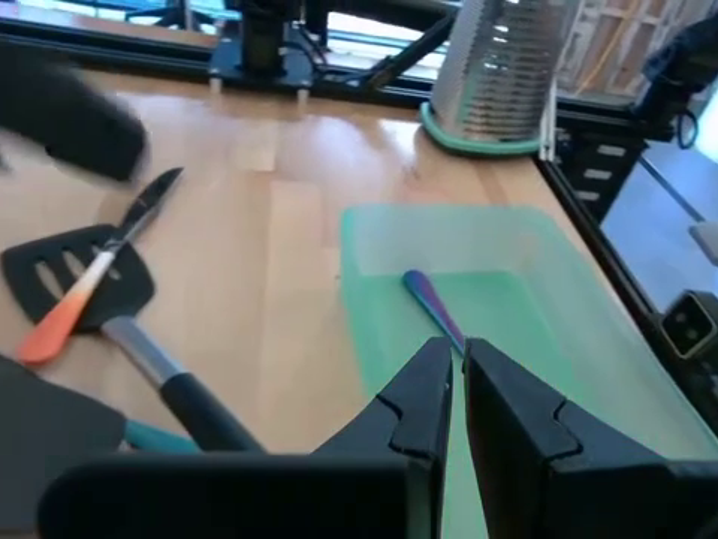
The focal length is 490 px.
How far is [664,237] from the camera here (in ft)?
7.18

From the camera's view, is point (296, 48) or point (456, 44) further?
point (296, 48)

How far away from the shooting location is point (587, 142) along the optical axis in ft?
2.41

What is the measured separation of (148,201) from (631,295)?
45.9cm

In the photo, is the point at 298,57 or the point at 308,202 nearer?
the point at 308,202

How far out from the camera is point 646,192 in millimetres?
2513

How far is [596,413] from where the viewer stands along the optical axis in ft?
1.13

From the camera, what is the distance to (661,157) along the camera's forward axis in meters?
2.89

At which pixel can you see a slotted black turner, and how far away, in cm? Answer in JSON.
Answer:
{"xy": [68, 277], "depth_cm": 37.3}

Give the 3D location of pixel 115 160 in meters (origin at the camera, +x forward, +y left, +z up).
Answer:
(0.174, 0.083, 0.037)

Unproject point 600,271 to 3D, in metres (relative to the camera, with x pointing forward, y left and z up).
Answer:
(0.478, -0.250, -0.002)

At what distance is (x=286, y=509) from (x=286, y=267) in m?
0.39

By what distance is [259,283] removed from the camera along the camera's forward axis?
39.8 cm

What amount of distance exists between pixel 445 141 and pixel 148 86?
0.37 meters

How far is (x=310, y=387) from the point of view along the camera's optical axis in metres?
0.33

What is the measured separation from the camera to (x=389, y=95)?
0.67m

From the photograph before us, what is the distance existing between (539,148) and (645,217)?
2064mm

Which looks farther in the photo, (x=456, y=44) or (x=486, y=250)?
(x=456, y=44)
